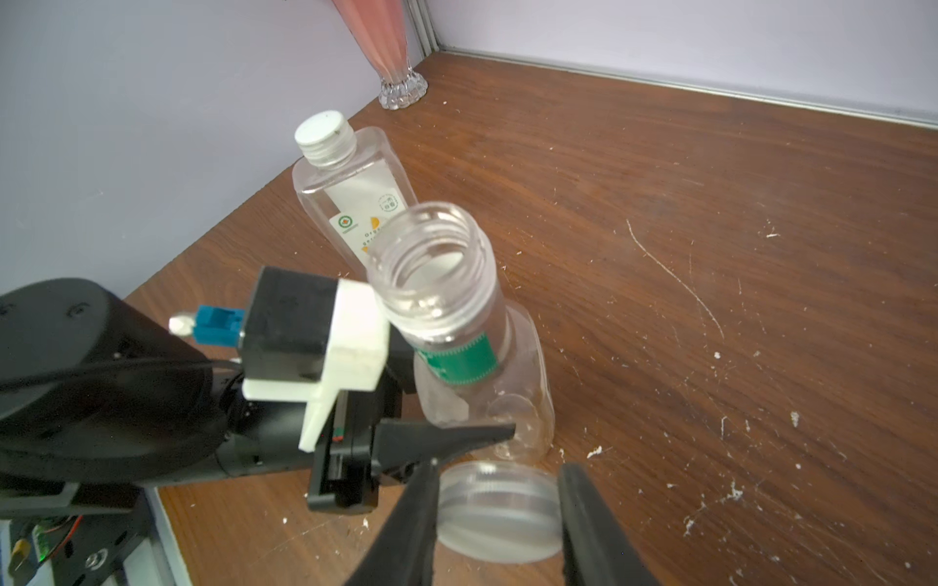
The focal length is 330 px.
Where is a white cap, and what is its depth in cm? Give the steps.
Position in the image: (324, 135)
Edge pixels: (302, 151), (349, 125)
Size in the image = √((349 - 302)² + (151 - 125)²) = 54 px
Physical size ≈ 3.9 cm
Distance from the camera = focal length × physical size / size in the image = 330 × 3.9 / 54 = 23.8 cm
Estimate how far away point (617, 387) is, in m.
0.27
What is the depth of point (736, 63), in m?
0.42
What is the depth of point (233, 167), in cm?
52.2
